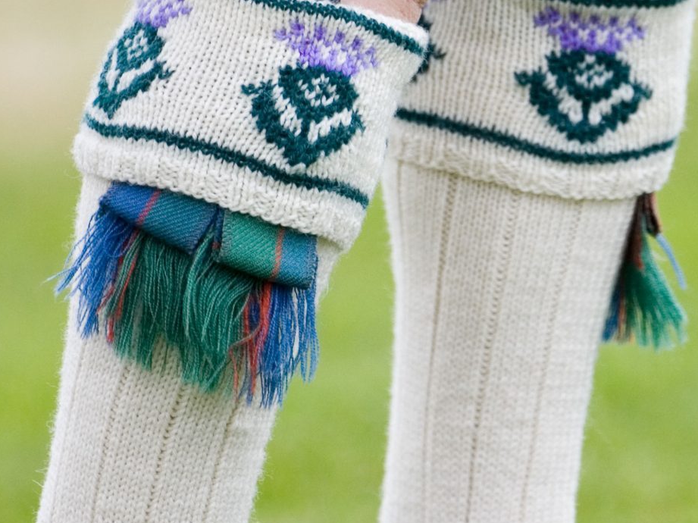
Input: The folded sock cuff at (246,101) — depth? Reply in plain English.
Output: It's about 1.29 m away.
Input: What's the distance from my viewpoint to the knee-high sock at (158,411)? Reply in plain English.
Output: Its depth is about 1.33 m.
